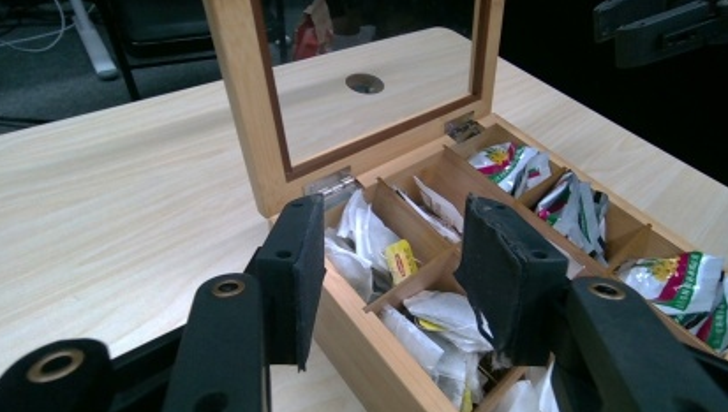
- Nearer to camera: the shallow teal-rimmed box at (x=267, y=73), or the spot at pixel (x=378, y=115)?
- Not in frame.
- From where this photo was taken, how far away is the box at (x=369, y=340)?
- 7.3 inches.
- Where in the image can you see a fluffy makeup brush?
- Not in the image.
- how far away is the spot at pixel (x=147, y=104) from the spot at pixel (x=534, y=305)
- 17.1 inches.
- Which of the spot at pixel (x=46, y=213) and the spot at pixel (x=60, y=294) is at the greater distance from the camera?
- The spot at pixel (x=46, y=213).
